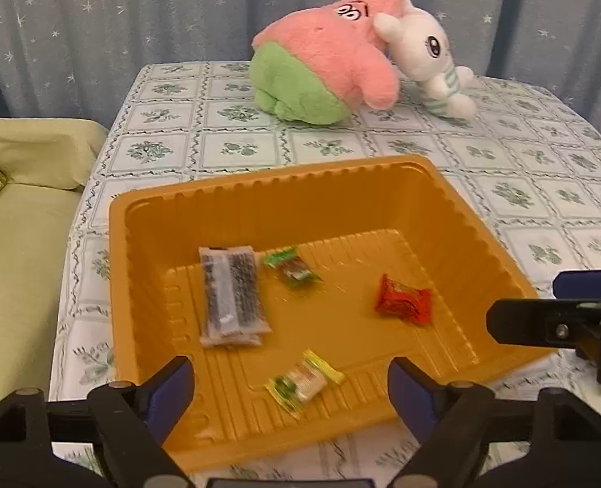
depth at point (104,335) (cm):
28.3
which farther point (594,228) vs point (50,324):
point (50,324)
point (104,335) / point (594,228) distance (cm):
52.9
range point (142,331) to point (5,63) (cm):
107.6
